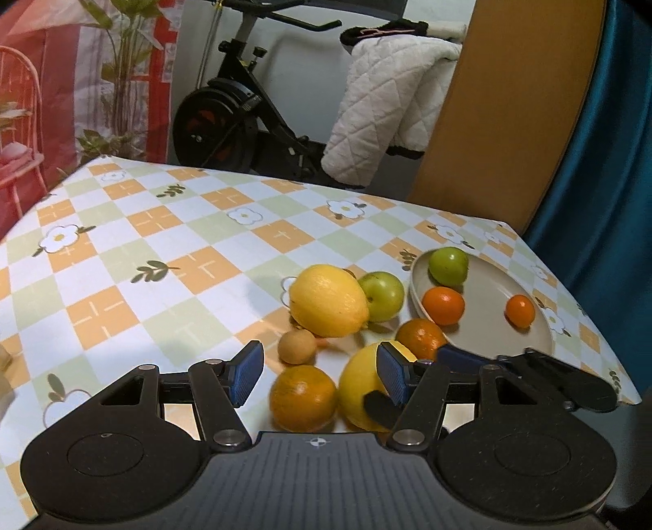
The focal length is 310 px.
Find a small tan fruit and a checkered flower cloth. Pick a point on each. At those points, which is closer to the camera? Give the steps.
Small tan fruit: at (298, 347), depth ≈ 21.4 cm
Checkered flower cloth: at (163, 253), depth ≈ 28.2 cm
Depths: 21.4 < 28.2
Closer: small tan fruit
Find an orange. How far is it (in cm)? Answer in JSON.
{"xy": [304, 398], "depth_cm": 16.3}
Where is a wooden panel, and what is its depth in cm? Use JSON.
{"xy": [501, 106], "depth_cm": 50.6}
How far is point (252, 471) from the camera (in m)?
0.050
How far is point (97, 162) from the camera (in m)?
0.411
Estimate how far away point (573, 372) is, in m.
0.140
